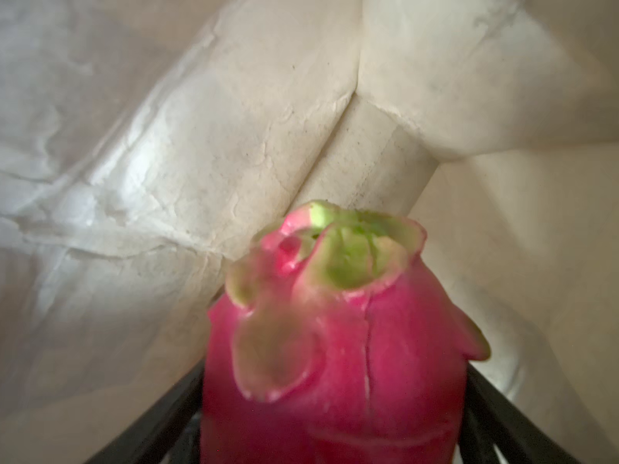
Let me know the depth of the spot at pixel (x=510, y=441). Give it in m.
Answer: Close to 0.063 m.
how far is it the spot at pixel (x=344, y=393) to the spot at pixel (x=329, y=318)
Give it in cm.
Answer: roughly 1.5 cm
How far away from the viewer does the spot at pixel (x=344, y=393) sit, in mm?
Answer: It's about 59 mm away.
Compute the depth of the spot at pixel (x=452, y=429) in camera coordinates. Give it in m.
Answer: The depth is 0.067 m.
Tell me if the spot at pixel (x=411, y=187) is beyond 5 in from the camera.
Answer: yes
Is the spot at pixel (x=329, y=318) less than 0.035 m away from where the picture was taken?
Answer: no
